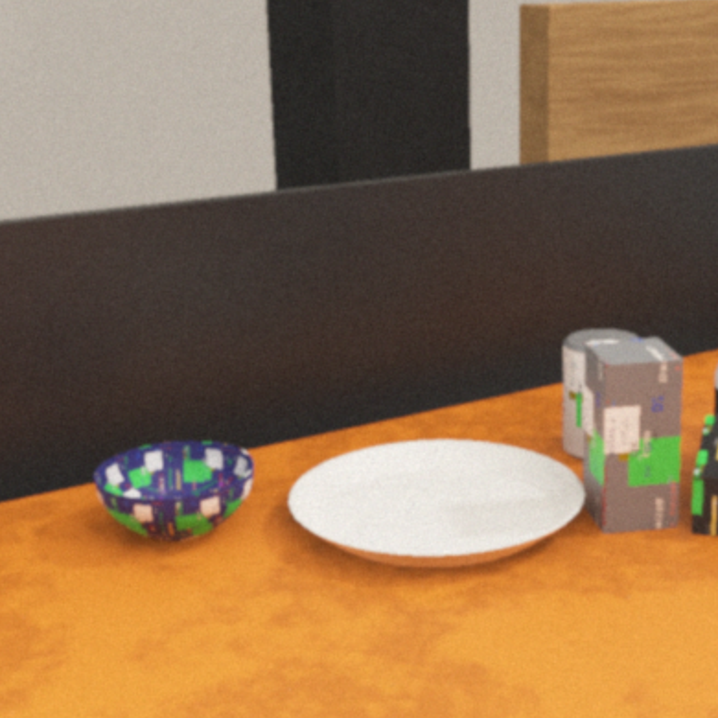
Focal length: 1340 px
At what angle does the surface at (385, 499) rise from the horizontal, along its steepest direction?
0 deg
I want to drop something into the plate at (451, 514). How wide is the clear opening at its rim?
9.4 inches
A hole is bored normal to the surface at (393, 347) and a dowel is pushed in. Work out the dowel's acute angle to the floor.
0 deg
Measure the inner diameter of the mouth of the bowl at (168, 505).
4.9 inches
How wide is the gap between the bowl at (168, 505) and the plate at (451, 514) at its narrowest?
1.3 inches
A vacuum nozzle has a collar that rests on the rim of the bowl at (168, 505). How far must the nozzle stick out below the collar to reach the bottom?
2.0 inches
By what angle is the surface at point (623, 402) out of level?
90 deg
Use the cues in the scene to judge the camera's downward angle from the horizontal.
17 deg
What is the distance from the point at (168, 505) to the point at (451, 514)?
9.1 inches
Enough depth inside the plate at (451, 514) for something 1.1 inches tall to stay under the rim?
Nope
